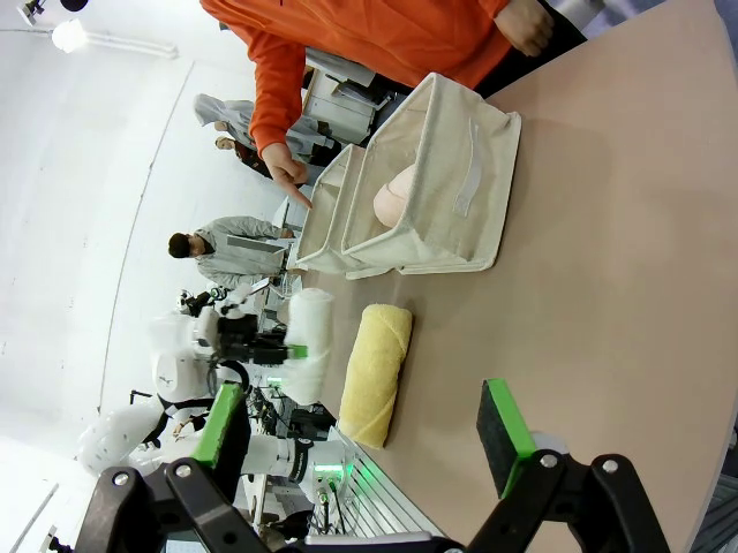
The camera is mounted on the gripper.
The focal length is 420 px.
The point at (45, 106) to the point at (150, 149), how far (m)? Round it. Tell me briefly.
About 1.7 metres, straight-line.

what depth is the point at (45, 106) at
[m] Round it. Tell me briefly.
Estimated at 3.8 metres.

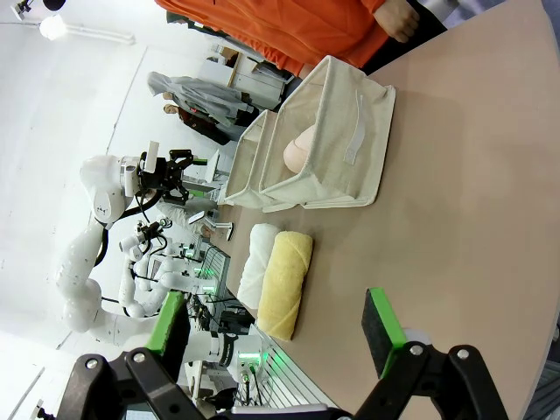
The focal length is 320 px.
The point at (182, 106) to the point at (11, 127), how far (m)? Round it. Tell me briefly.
About 3.6 metres, straight-line.

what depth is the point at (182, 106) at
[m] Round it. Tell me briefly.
Estimated at 2.7 metres.

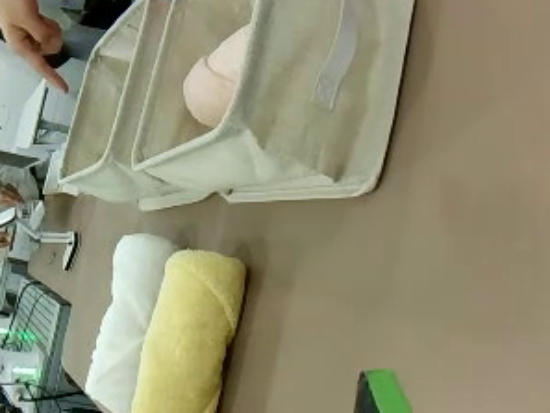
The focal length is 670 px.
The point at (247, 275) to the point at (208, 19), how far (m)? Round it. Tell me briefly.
About 0.3 metres, straight-line.

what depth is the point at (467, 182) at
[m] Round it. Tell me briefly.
Estimated at 0.4 metres.

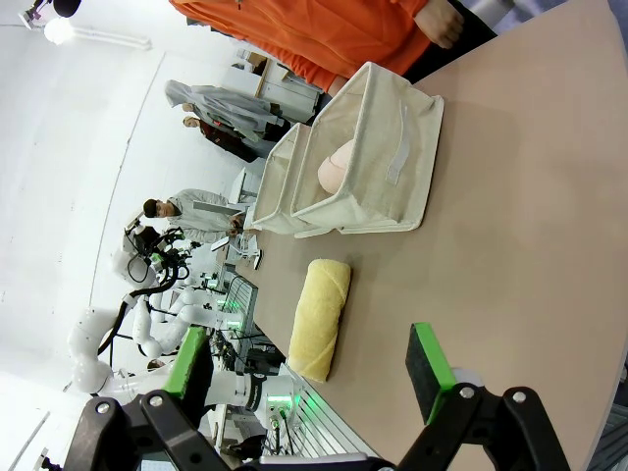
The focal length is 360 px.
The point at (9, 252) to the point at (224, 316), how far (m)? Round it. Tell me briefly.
About 3.9 metres, straight-line.

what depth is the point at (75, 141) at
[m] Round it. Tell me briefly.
Estimated at 4.0 metres.

